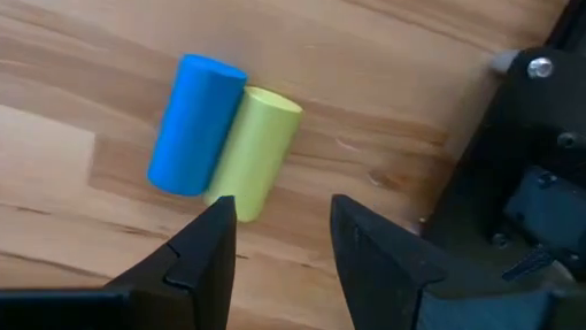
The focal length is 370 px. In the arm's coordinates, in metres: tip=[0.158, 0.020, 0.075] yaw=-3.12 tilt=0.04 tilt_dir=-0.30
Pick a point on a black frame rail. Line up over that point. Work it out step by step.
Black frame rail: at (580, 10)
Going straight down, the gripper lands at: (280, 141)
Offset right in the image ≈ 0.135 m
Offset up in the image ≈ 0.055 m
Image right, in the arm's axes = (cos(yaw), sin(yaw)) = (cos(-3.12), sin(-3.12)) = (-1.000, -0.022)
Image up, in the arm's axes = (-sin(yaw), cos(yaw)) = (0.022, -1.000)
Move = offset right * image right + offset up * image up = 0.135 * (-1.000, -0.022) + 0.055 * (0.022, -1.000) = (-0.134, -0.058) m
Target = tip + move = (0.158, 0.020) + (-0.134, -0.058) = (0.024, -0.038) m
Length of the move = sqrt((-0.134)^2 + (-0.058)^2) = 0.146 m
Already lined up (within 0.02 m)? 0.146 >= 0.02, so no
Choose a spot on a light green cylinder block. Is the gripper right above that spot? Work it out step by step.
Light green cylinder block: at (254, 152)
Going straight down, the gripper lands at: (280, 141)
Offset right in the image ≈ -0.011 m
Offset up in the image ≈ -0.006 m
Image right, in the arm's axes = (cos(yaw), sin(yaw)) = (cos(-3.12), sin(-3.12)) = (-1.000, -0.022)
Image up, in the arm's axes = (-sin(yaw), cos(yaw)) = (0.022, -1.000)
Move = offset right * image right + offset up * image up = -0.011 * (-1.000, -0.022) + (-0.006) * (0.022, -1.000) = (0.011, 0.006) m
Target = tip + move = (0.158, 0.020) + (0.011, 0.006) = (0.169, 0.026) m
Length of the move = sqrt(0.011^2 + 0.006^2) = 0.013 m
Lined up (within 0.02 m)? 0.013 < 0.02, so yes
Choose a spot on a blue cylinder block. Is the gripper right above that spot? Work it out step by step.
Blue cylinder block: at (197, 122)
Going straight down, the gripper lands at: (280, 141)
Offset right in the image ≈ -0.037 m
Offset up in the image ≈ 0.009 m
Image right, in the arm's axes = (cos(yaw), sin(yaw)) = (cos(-3.12), sin(-3.12)) = (-1.000, -0.022)
Image up, in the arm's axes = (-sin(yaw), cos(yaw)) = (0.022, -1.000)
Move = offset right * image right + offset up * image up = -0.037 * (-1.000, -0.022) + 0.009 * (0.022, -1.000) = (0.037, -0.008) m
Target = tip + move = (0.158, 0.020) + (0.037, -0.008) = (0.195, 0.012) m
Length of the move = sqrt(0.037^2 + (-0.008)^2) = 0.038 m
Lined up (within 0.02 m)? 0.038 >= 0.02, so no
